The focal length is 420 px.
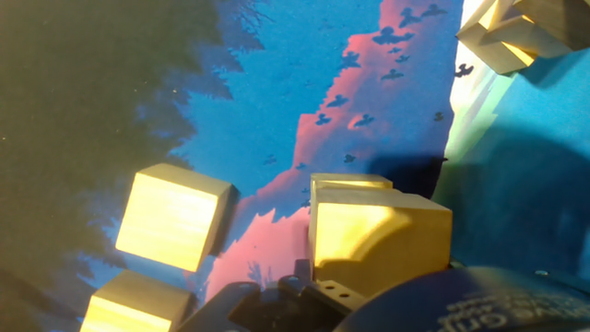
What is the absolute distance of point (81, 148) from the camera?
35.0 centimetres

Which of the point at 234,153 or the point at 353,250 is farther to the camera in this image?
the point at 234,153

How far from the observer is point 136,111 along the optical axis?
0.349 m

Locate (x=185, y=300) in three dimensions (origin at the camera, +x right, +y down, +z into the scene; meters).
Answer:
(-0.095, 0.109, 0.344)

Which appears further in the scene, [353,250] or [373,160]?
[373,160]

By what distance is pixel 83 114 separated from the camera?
1.142 feet

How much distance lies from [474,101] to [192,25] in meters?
0.244

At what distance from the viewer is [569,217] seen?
365 millimetres

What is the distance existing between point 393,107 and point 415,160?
0.049 meters

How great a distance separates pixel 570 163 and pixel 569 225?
54 mm

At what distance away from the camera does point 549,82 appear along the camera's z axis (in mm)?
353

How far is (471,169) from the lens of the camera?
1.177 feet

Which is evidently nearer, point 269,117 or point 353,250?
point 353,250

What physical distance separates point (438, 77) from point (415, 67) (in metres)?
0.021

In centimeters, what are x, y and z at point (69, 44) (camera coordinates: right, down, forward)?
(-18.9, -10.1, 34.3)

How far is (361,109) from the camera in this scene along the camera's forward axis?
352 mm

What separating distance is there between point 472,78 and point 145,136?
279mm

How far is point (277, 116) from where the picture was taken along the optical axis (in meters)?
0.351

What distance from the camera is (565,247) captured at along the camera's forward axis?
1.208ft

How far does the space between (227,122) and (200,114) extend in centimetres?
2.3

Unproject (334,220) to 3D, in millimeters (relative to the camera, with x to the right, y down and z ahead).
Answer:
(14, 22, 174)
